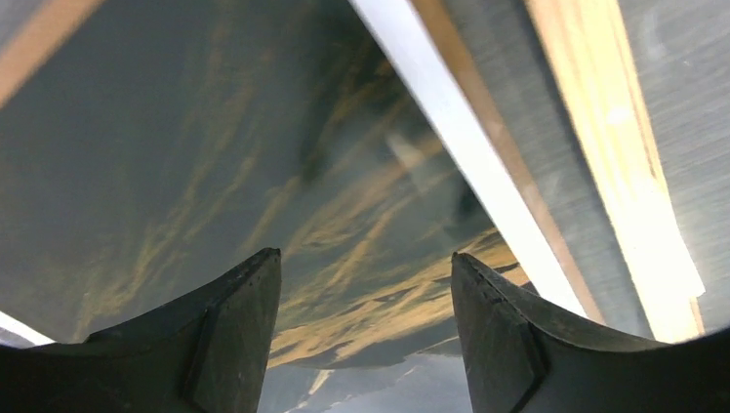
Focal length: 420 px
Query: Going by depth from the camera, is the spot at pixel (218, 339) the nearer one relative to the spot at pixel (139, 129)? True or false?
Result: true
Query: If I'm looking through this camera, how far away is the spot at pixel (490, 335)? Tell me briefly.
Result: The spot at pixel (490, 335) appears at a camera distance of 10.1 centimetres.
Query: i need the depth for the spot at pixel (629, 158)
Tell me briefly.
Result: The spot at pixel (629, 158) sits 13.0 centimetres from the camera.
